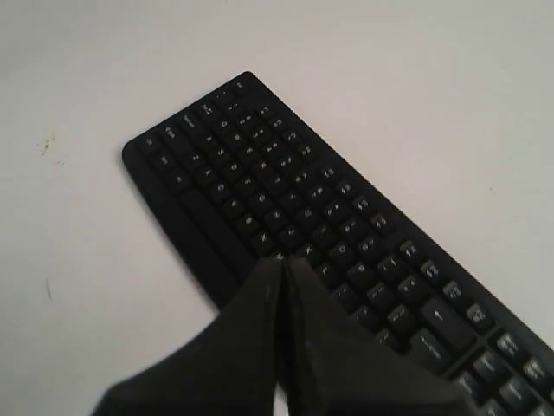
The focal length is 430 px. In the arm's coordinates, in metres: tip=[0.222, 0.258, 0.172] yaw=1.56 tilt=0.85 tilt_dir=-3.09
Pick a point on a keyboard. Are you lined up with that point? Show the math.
Keyboard: at (241, 184)
Where the gripper would land if lowered vertically: (293, 375)
Error right in the picture ≈ -0.038 m
Error up in the picture ≈ 0.137 m
Picture right, in the arm's axes = (cos(yaw), sin(yaw)) = (cos(1.56), sin(1.56)) = (0.011, 1.000)
Picture up, in the arm's axes = (-sin(yaw), cos(yaw)) = (-1.000, 0.011)
Move = error right × picture right + error up × picture up = -0.038 × (0.011, 1.000) + 0.137 × (-1.000, 0.011) = (-0.137, -0.036) m
Goal = tip + move = (0.222, 0.258) + (-0.137, -0.036) = (0.085, 0.222) m
Distance to move = √((-0.137)² + (-0.036)²) = 0.142 m
Lined up (within 0.02 m)? 0.142 ≥ 0.02, so no
